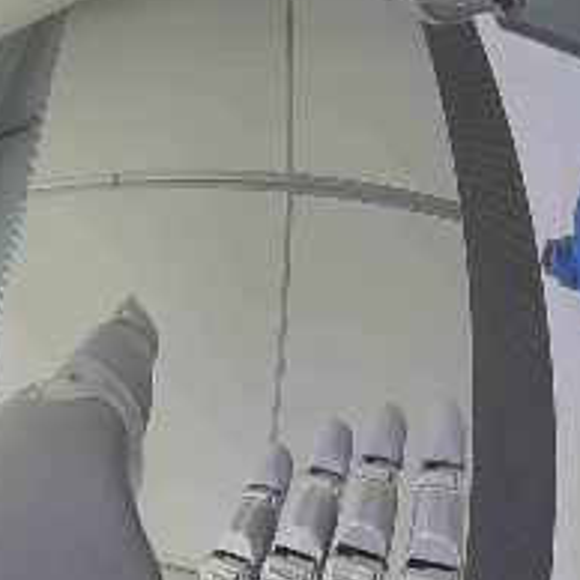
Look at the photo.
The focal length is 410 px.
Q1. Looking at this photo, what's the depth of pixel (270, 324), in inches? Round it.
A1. 43

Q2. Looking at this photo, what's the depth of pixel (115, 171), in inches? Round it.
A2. 49

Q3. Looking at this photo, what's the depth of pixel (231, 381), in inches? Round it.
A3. 41

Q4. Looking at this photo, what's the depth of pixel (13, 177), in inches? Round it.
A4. 65

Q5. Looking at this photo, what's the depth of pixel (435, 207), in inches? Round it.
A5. 48

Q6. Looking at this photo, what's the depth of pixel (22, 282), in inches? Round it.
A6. 45

